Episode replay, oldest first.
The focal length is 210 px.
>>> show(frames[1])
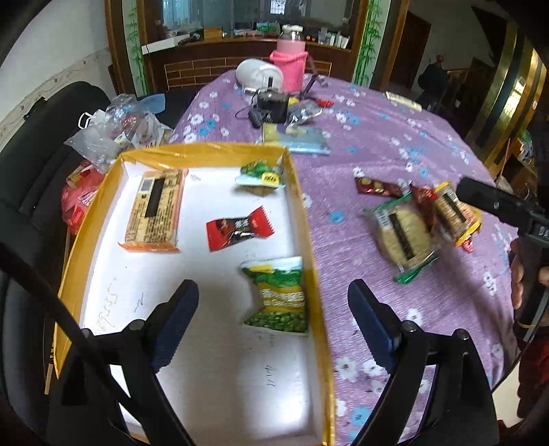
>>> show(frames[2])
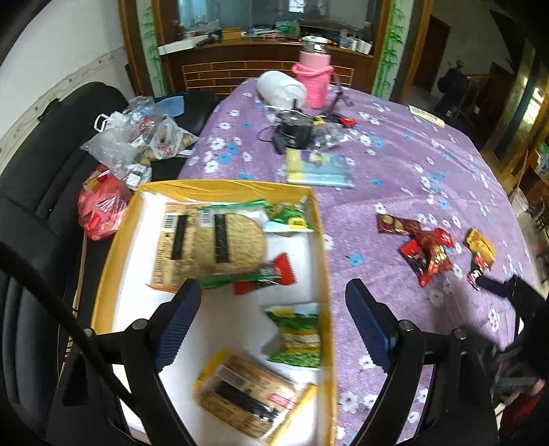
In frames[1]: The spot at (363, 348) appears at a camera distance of 163 mm.
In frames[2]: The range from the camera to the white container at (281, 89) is 368 mm.
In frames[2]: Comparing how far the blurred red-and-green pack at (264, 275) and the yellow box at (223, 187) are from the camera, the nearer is the blurred red-and-green pack.
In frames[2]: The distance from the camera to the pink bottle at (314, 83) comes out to 388 mm.
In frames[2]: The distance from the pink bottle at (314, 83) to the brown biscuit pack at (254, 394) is 542 mm.
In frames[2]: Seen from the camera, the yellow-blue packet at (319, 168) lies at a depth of 326 mm.
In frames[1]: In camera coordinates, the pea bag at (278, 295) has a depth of 159 mm.
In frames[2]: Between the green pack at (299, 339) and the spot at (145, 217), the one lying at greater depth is the spot at (145, 217).
